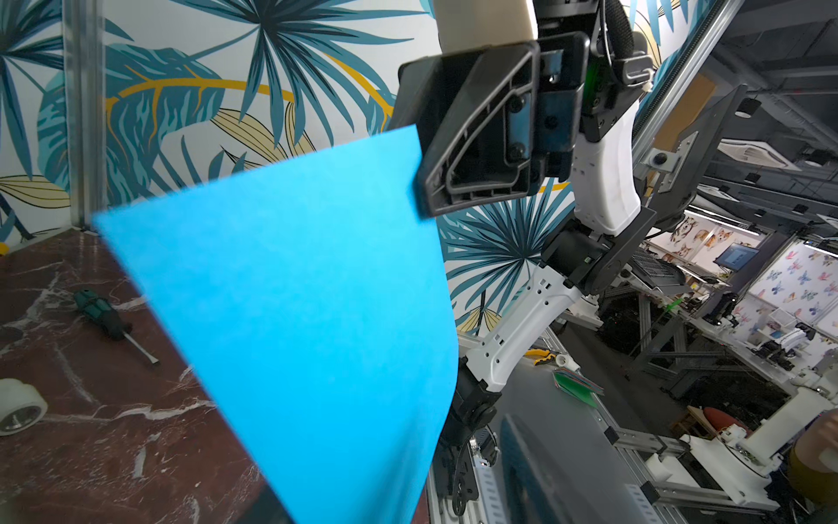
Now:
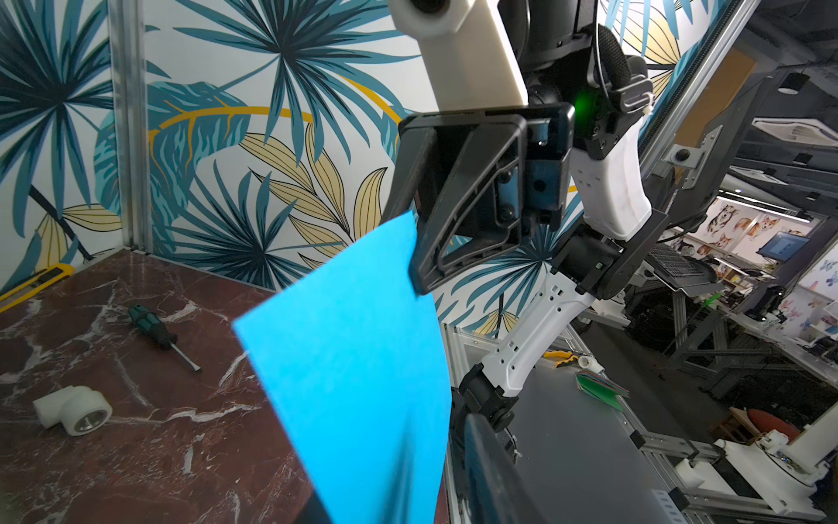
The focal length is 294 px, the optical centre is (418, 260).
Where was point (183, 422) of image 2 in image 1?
[136, 420]
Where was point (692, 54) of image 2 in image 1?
[671, 62]
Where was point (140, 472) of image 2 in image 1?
[80, 477]
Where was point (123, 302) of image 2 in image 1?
[68, 286]
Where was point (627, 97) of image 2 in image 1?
[629, 70]
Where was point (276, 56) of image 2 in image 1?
[256, 27]
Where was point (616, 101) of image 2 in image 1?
[618, 71]
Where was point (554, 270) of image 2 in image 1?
[543, 264]
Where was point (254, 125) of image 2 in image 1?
[229, 100]
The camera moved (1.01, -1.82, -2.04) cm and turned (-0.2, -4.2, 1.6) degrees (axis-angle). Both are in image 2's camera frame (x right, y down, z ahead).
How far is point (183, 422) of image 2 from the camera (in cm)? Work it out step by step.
Match in image 1: (136, 420)
Lens distortion: small, but non-square pixels can throw off triangulation
Estimated depth ≈ 41.0 cm
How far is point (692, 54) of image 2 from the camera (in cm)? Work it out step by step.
Match in image 1: (671, 62)
Lens distortion: small, but non-square pixels can throw off triangulation
Estimated depth ≈ 59.3 cm
